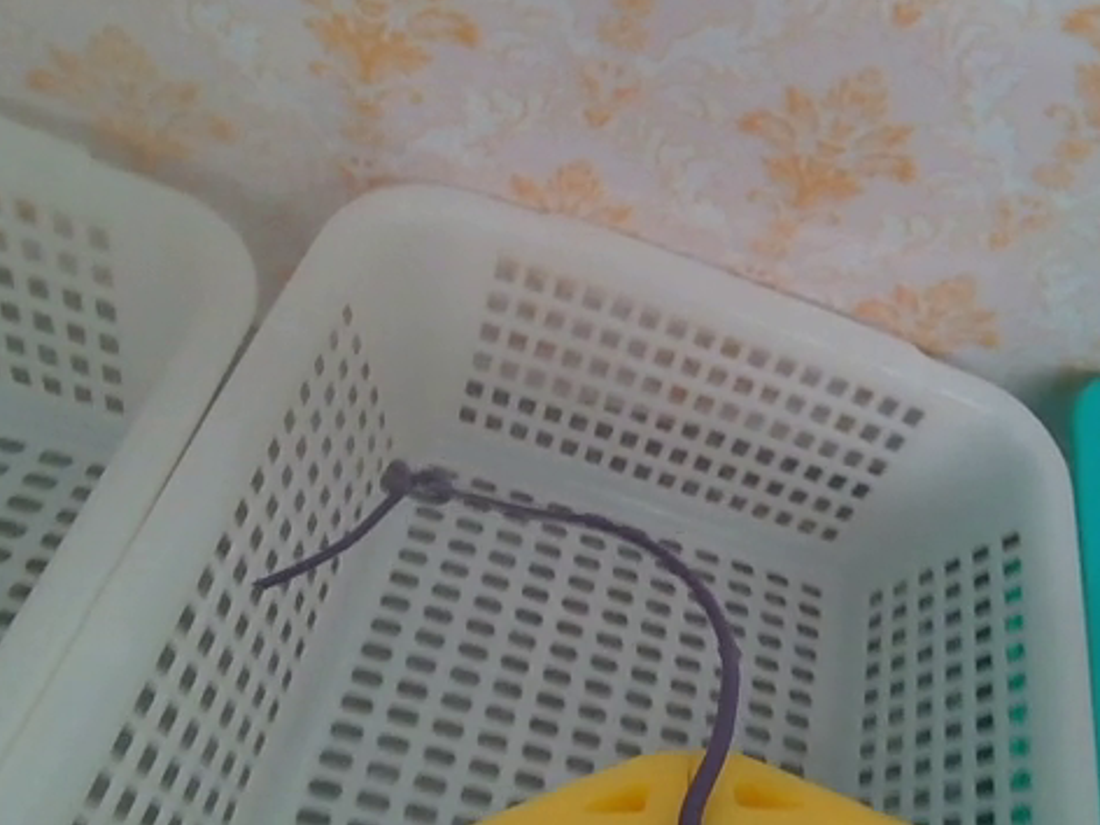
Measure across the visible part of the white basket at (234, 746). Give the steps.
True size ≈ 28.4 cm
Edges: (92, 616), (1073, 547)
Size in the image = √((1073 − 92)² + (616 − 547)²) = 983 px
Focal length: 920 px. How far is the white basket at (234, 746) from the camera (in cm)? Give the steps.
Distance from the camera = focal length × true size ÷ size in the image = 920 × 28.4 ÷ 983 = 26.6 cm
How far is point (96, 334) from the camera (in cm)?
29.8
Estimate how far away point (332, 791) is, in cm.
29.3
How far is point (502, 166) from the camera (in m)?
0.302
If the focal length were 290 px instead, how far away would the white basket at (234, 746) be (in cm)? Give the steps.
Distance from the camera = focal length × true size ÷ size in the image = 290 × 28.4 ÷ 983 = 8.4 cm
